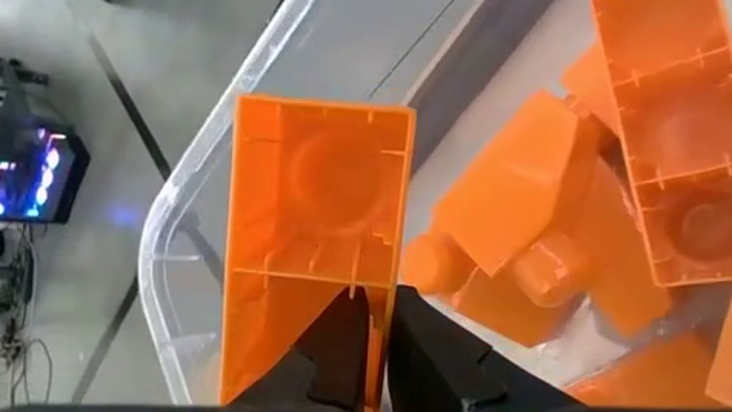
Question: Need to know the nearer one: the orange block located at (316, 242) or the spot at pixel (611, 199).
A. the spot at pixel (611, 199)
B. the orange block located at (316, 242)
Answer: B.

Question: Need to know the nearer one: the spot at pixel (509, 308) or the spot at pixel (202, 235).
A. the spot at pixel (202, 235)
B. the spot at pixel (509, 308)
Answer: A.

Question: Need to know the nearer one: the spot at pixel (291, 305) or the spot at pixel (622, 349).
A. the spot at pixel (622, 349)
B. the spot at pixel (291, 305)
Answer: B.

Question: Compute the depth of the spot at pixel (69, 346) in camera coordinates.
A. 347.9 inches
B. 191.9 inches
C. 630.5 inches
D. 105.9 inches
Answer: D.

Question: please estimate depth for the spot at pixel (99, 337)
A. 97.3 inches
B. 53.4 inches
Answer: A.

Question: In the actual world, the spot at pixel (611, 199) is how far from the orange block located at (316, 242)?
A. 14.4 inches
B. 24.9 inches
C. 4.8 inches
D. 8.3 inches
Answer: C.

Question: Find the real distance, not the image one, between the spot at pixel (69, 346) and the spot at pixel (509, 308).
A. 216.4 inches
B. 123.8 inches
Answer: B.

